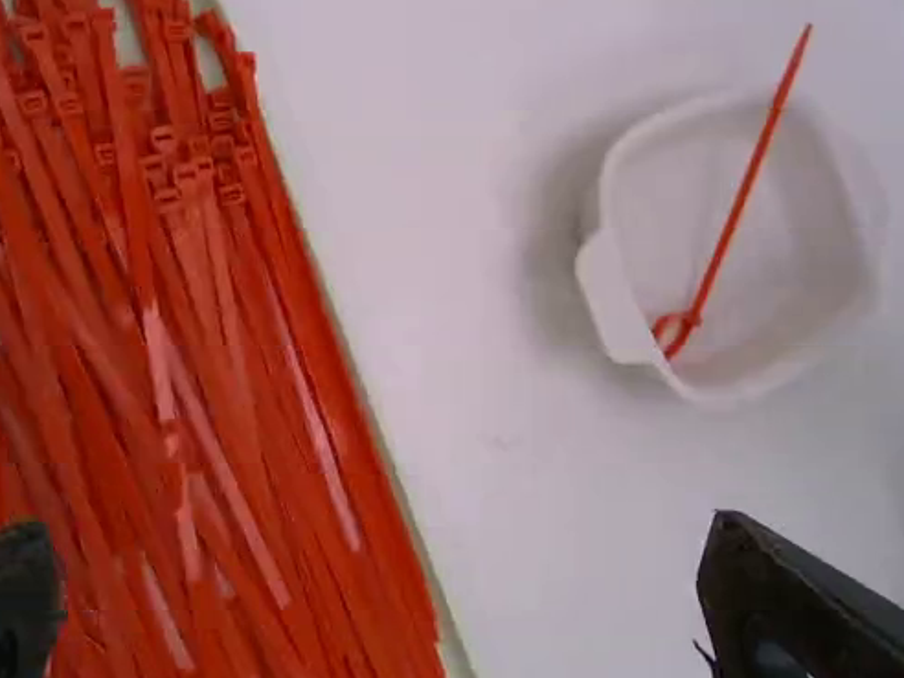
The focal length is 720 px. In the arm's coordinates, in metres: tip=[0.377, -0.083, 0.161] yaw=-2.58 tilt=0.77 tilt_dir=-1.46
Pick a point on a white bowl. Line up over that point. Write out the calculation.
White bowl: at (796, 285)
Going straight down, the gripper lands at: (187, 492)
Gap right in the picture: about 0.349 m
Gap up in the picture: about 0.108 m
Picture right, in the arm's axes = (cos(yaw), sin(yaw)) = (cos(-2.58), sin(-2.58)) = (-0.846, -0.533)
Picture up, in the arm's axes = (-sin(yaw), cos(yaw)) = (0.533, -0.846)
Move = gap right * picture right + gap up * picture up = 0.349 * (-0.846, -0.533) + 0.108 * (0.533, -0.846) = (-0.238, -0.277) m
Goal = tip + move = (0.377, -0.083) + (-0.238, -0.277) = (0.139, -0.360) m
Length of the move = sqrt((-0.238)^2 + (-0.277)^2) = 0.365 m
Lined up already (within 0.02 m)? 0.365 >= 0.02, so no
